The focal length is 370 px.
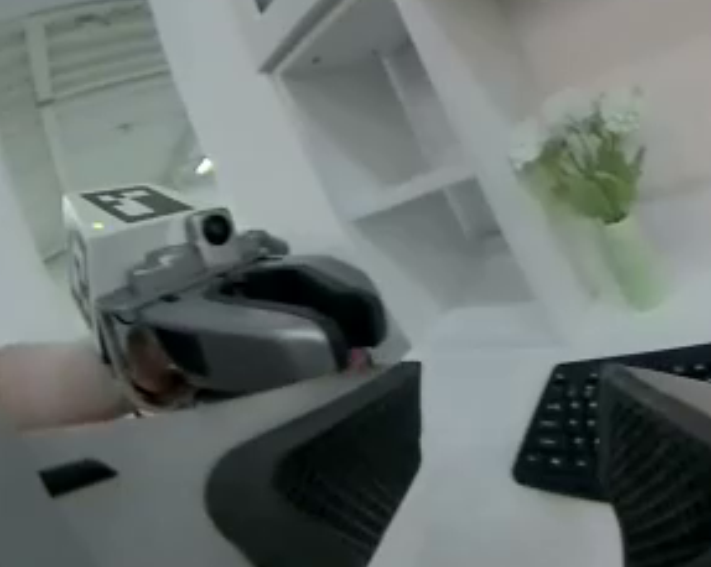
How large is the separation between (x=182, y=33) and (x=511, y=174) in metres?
1.453

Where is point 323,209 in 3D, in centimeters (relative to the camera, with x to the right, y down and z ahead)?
(-9.3, -20.1, 107.7)

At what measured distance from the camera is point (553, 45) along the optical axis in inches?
16.11

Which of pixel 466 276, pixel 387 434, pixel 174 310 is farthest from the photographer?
pixel 466 276

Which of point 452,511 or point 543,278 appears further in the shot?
point 543,278

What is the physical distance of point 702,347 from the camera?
0.243 meters

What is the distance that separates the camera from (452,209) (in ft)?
2.332

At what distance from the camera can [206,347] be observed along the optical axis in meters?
0.142

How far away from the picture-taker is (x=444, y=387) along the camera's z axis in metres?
0.517

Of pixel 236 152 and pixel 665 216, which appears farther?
pixel 236 152

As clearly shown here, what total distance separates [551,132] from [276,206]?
1.060m

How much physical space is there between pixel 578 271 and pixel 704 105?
11.48 inches

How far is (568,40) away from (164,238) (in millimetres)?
525

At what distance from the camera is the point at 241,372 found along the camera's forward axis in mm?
134

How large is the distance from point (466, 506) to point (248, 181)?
1241 millimetres

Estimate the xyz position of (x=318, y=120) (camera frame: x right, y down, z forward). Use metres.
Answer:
(-0.068, -0.243, 0.564)

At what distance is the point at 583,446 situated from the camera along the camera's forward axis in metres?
0.277

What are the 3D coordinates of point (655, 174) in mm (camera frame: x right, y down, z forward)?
(413, -141, 397)

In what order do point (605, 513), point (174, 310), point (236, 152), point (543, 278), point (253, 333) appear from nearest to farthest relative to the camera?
1. point (253, 333)
2. point (174, 310)
3. point (605, 513)
4. point (543, 278)
5. point (236, 152)

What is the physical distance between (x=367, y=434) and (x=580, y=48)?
0.545 meters

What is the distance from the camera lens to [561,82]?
432 millimetres

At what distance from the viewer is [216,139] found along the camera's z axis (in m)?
1.406
